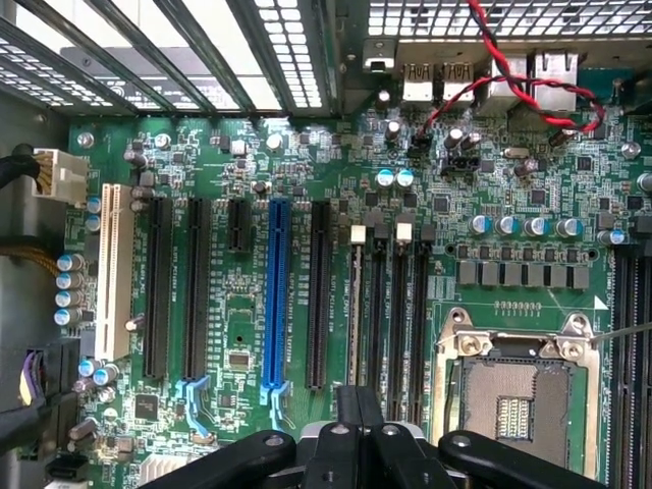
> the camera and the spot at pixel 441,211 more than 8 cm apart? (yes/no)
yes
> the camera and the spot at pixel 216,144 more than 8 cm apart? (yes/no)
yes
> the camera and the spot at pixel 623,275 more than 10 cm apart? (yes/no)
yes
